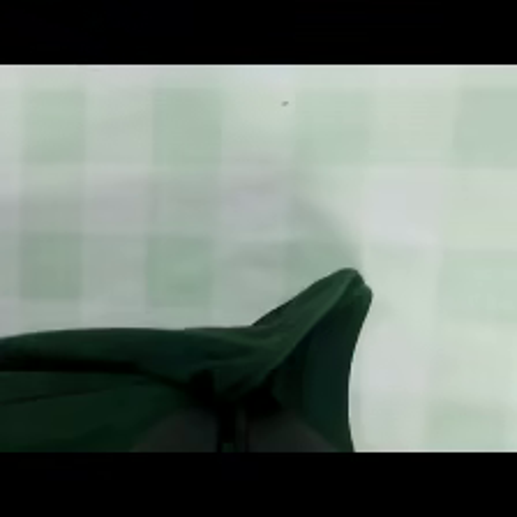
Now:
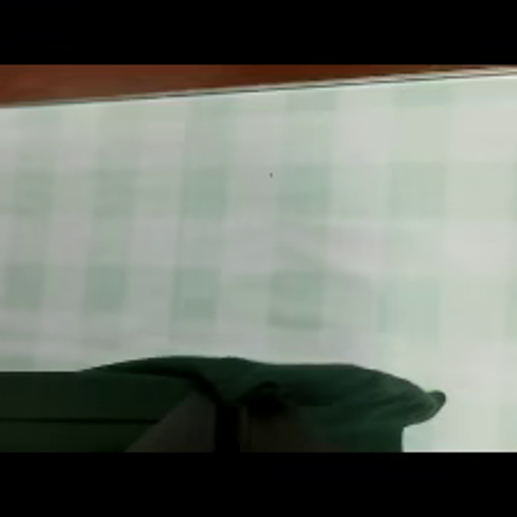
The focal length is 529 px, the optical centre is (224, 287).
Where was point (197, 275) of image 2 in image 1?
[195, 248]
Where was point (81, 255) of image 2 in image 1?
[32, 218]
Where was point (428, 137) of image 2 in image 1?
out of view
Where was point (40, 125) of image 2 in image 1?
out of view
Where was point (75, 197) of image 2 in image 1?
[16, 136]
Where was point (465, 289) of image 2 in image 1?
out of view
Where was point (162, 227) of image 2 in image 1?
[144, 181]
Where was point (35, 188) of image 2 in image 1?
out of view
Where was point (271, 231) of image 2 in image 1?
[297, 189]
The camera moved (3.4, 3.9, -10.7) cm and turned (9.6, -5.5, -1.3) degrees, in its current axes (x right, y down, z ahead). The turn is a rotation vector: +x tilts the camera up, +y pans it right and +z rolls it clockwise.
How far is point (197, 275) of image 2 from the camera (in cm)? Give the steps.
Same point in image 1: (195, 248)
Lens distortion: small
Without the rotation = (195, 248) rotated by (-9.6, 5.5, 1.3) degrees = (246, 337)
Parallax in y = 337 − 275 = 62 px
Pixels from centre = 337 − 287 = 50 px
Depth = (focal length × move down − pixels from centre × move ahead) / parallax = (529 × 3.9 − 50 × (-10.7)) / 62 = (2063.1 − (-535)) / 62 = 2598.1 / 62 = 41.9 cm
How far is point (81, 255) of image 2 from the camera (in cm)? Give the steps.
Same point in image 1: (32, 218)
Lens distortion: small
Without the rotation = (32, 218) rotated by (-9.6, 5.5, 1.3) degrees = (90, 304)
Parallax in y = 304 − 255 = 49 px
Pixels from centre = 304 − 287 = 17 px
Depth = (focal length × move down − pixels from centre × move ahead) / parallax = (529 × 3.9 − 17 × (-10.7)) / 49 = (2063.1 − (-181.9)) / 49 = 2245 / 49 = 45.8 cm
